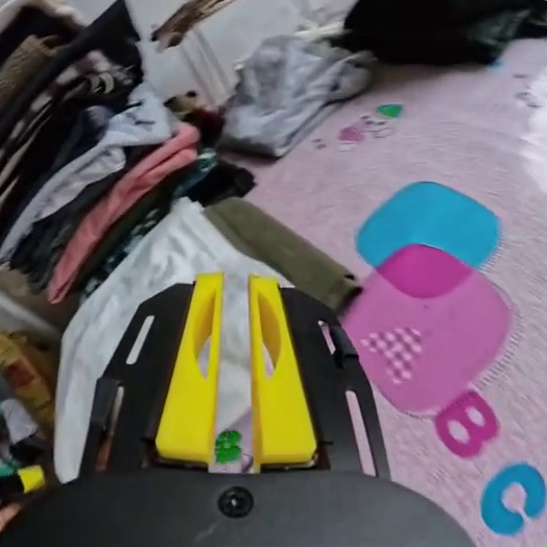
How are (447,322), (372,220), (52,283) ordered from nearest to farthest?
(447,322), (372,220), (52,283)

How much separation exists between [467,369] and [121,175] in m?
0.535

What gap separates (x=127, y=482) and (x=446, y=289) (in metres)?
0.300

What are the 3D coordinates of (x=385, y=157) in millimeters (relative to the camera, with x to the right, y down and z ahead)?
(179, -178, 428)

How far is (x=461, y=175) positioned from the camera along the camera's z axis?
33.0 centimetres

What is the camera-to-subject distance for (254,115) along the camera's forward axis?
719 millimetres

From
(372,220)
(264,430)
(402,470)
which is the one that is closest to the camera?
(264,430)

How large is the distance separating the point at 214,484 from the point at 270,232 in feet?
1.193

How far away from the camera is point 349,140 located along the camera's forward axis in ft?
1.680

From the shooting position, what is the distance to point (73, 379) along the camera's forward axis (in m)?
0.347

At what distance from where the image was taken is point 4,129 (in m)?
0.314

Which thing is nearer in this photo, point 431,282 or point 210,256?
point 431,282

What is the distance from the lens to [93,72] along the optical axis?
34.2cm

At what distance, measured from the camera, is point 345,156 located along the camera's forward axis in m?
0.487

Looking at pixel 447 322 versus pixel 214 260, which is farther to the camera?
pixel 214 260

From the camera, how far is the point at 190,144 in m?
0.460

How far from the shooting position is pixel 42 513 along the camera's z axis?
0.031m

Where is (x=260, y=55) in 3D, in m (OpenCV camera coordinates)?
(-0.015, -0.607, 0.695)

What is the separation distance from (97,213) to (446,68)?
774 mm

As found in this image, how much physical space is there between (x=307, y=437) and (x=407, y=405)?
0.209m

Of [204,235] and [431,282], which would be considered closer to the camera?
[431,282]

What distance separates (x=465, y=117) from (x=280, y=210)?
1.141 ft

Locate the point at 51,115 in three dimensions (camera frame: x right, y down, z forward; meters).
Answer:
(-0.337, -0.253, 0.333)
